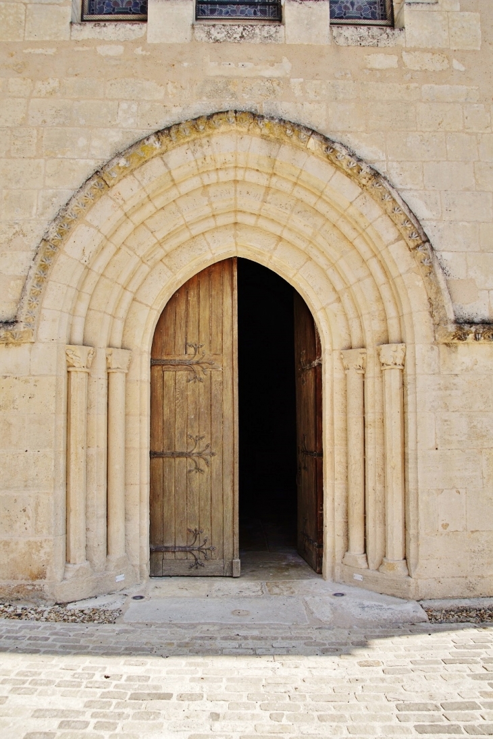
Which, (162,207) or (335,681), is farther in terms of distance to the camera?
(162,207)

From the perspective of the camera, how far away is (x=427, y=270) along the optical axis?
14.1 feet

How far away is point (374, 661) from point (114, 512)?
2222mm

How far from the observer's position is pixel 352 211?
4.43 metres

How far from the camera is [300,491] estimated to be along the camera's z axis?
5539 millimetres

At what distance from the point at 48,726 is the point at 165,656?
0.83m

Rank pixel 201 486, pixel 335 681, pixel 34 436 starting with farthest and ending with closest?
pixel 201 486 > pixel 34 436 > pixel 335 681

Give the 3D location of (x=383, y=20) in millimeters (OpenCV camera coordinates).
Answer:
(1161, -2951, 4688)

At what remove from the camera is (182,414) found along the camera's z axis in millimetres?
4910

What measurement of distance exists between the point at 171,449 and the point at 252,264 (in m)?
4.24

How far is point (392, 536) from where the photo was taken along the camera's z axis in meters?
4.28

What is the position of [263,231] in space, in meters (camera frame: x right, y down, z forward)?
(0.14, -1.20, 4.81)

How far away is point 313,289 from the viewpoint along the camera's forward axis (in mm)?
4785

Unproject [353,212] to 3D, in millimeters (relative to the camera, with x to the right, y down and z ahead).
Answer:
(855, -1251, 4430)

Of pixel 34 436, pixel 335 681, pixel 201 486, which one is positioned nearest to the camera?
pixel 335 681

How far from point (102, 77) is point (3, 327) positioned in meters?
2.12

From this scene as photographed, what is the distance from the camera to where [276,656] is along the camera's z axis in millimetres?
3326

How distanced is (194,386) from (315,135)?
2.29m

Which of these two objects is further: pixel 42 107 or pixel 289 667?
pixel 42 107

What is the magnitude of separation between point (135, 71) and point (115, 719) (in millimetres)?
4403

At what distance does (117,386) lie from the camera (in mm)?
4523

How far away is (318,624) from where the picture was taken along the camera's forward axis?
3.77 metres

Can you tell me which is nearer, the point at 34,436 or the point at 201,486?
the point at 34,436
